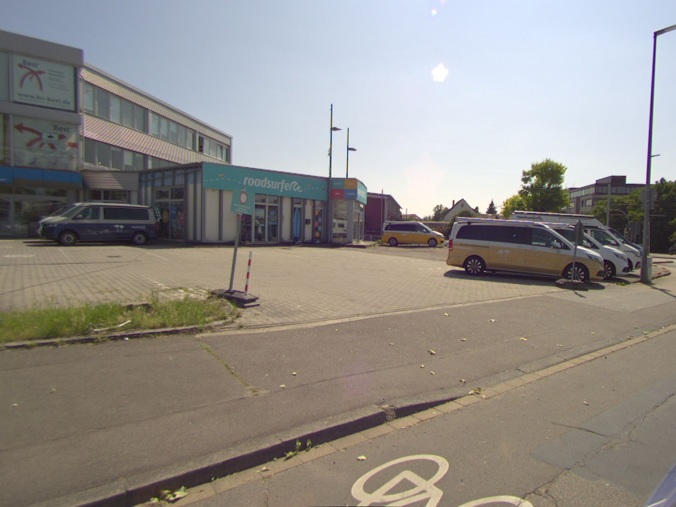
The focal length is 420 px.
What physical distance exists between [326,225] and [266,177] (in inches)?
232

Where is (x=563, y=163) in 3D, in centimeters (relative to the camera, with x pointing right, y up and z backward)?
(3545, 1354, -6396)

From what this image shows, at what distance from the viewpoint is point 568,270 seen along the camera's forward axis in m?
13.1

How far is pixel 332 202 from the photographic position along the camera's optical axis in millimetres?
34961

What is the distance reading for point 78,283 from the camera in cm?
891

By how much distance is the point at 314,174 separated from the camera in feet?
91.6

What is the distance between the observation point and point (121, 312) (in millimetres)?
5766

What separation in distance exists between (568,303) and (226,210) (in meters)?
18.3

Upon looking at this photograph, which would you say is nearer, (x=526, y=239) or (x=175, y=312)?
(x=175, y=312)

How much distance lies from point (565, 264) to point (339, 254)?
10142 millimetres

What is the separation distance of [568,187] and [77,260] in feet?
219

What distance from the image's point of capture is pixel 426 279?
489 inches

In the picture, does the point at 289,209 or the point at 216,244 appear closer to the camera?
the point at 216,244

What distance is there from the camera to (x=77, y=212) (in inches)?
791

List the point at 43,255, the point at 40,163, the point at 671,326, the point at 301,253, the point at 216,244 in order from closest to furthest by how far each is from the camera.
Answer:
the point at 671,326 < the point at 43,255 < the point at 301,253 < the point at 216,244 < the point at 40,163

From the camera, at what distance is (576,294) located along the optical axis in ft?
35.7

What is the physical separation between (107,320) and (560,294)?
1016 cm

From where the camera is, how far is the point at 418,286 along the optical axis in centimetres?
1088

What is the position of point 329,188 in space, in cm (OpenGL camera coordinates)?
(-56, 430, -2887)

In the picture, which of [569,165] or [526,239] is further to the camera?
[569,165]

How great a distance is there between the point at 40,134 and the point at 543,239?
2715cm

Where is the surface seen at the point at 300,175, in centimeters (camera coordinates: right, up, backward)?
(-240, 482, -2705)

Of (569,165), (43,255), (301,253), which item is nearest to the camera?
(43,255)
